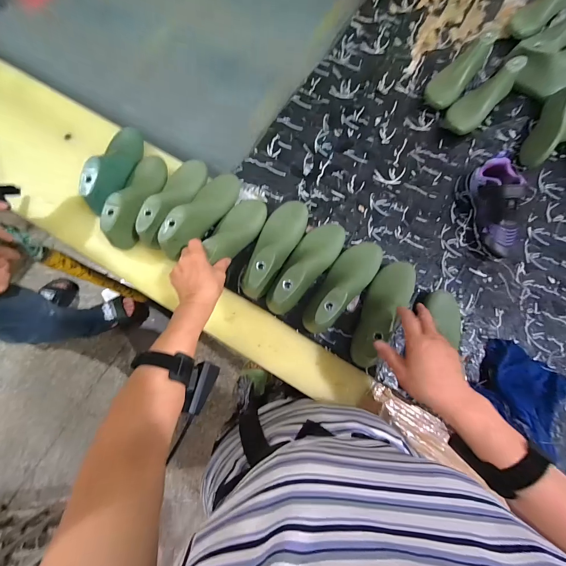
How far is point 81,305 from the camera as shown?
118.8 centimetres

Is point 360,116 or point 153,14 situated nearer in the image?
point 360,116

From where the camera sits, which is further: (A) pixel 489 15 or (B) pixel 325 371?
(A) pixel 489 15

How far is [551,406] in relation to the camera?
0.474 m

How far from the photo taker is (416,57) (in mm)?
726

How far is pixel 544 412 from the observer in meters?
0.467

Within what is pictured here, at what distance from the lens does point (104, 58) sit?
2.501 ft

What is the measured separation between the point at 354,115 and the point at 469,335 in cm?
52.4

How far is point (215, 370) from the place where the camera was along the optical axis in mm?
406

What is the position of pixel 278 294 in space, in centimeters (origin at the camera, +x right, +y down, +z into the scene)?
(-0.8, 1.8, 46.0)

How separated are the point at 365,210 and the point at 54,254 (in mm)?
688

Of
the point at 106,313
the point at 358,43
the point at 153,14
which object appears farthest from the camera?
the point at 106,313

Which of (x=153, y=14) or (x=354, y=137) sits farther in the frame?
(x=153, y=14)

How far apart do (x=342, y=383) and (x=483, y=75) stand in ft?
2.673

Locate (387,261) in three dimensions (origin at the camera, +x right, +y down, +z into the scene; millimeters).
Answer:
(201, -42, 563)

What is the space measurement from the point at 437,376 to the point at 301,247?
0.981 ft

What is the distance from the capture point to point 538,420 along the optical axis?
461 millimetres

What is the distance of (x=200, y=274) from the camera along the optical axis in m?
0.434

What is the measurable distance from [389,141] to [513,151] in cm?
27.8

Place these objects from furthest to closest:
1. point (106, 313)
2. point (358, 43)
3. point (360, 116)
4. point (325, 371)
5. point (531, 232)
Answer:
1. point (106, 313)
2. point (358, 43)
3. point (360, 116)
4. point (531, 232)
5. point (325, 371)

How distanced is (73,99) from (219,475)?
885 millimetres

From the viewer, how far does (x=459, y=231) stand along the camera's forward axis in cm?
59.0

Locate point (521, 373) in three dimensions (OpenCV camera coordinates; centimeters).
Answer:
(39.9, 15.1, 49.0)
